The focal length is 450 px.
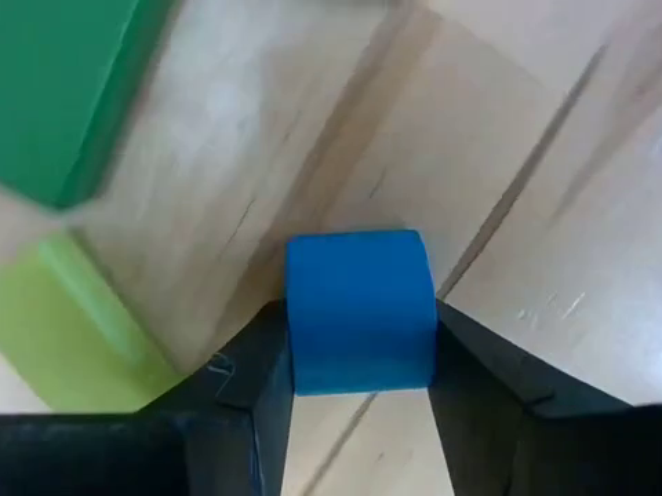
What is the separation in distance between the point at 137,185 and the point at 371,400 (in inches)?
3.10

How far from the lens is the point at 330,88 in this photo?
3.80 inches

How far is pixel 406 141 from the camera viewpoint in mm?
101

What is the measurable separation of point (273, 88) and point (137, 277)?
54mm

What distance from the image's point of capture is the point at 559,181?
0.106m

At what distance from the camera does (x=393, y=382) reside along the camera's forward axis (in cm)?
9.5

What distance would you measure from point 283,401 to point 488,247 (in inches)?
2.40

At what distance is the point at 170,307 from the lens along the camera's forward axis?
107 mm

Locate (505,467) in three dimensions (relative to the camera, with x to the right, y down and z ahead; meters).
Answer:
(0.026, 0.033, 0.068)

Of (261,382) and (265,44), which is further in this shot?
(265,44)

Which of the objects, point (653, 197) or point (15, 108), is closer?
point (15, 108)

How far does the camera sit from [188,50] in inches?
3.64

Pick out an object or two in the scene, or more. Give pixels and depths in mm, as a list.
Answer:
- small blue cube (359, 310): 91 mm
- lime block (65, 338): 96 mm

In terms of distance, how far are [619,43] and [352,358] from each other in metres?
0.090

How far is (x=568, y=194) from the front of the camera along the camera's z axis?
10.7 centimetres

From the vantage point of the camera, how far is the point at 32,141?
0.271 ft

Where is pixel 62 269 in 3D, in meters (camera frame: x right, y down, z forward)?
(-0.058, 0.005, 0.096)
